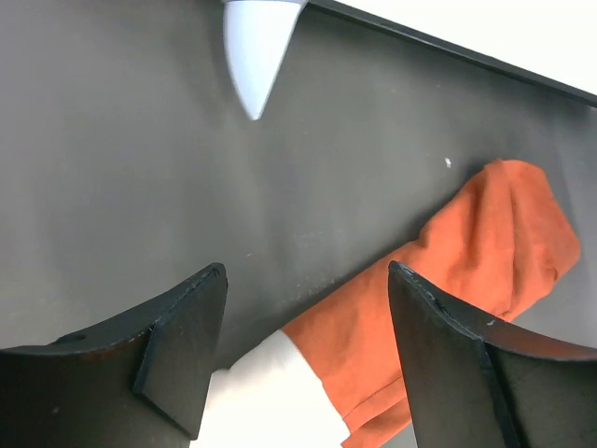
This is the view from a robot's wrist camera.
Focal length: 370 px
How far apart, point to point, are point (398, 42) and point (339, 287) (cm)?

16 cm.

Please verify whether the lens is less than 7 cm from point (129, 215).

No.

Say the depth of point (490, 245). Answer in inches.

8 in.

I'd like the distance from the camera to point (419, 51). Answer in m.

0.24 m.

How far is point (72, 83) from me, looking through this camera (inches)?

6 in.

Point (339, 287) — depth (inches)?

8 in.

